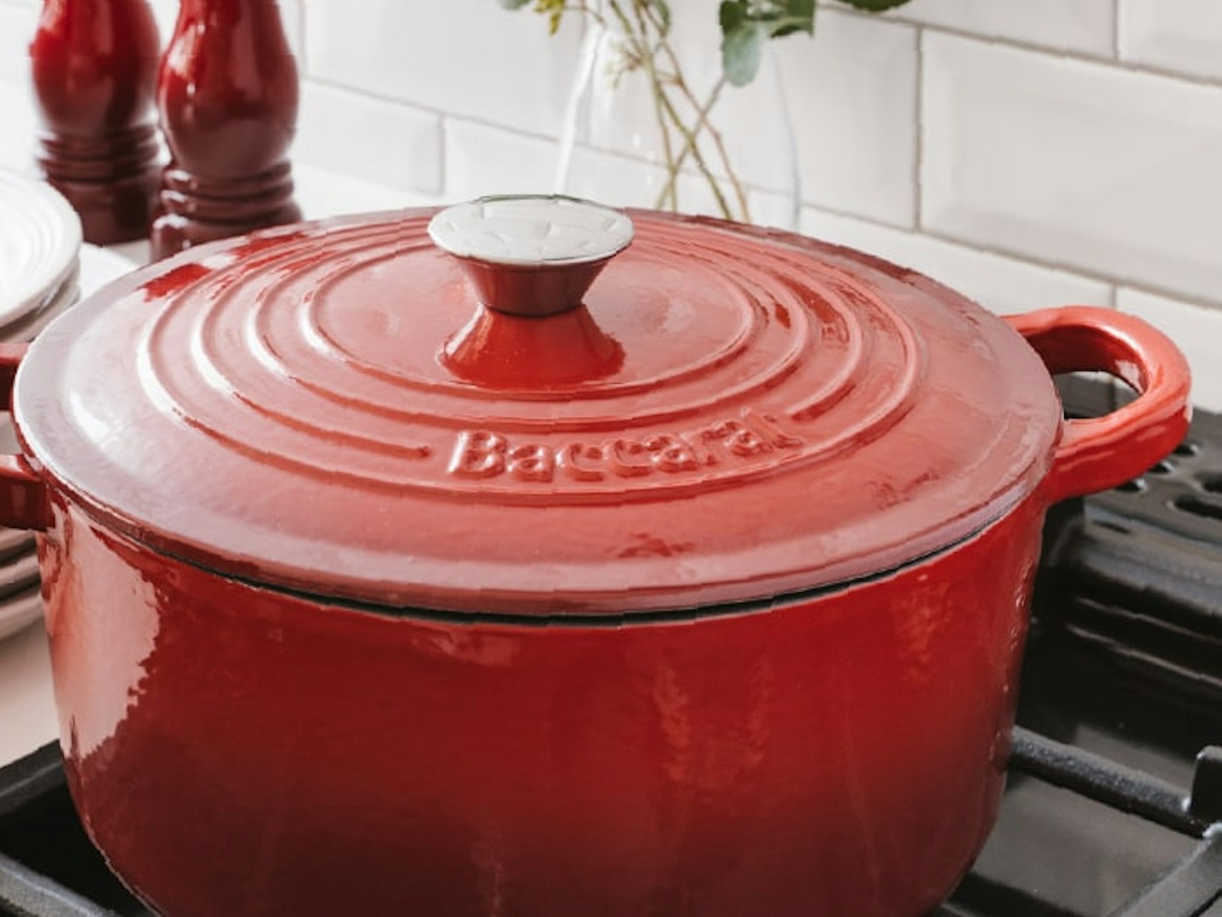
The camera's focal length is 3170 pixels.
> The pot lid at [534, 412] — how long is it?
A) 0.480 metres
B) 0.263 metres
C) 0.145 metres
B
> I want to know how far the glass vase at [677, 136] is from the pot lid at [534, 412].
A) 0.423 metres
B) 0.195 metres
A
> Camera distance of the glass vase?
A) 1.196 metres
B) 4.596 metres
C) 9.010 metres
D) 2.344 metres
A
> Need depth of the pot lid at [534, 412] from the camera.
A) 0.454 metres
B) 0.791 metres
B
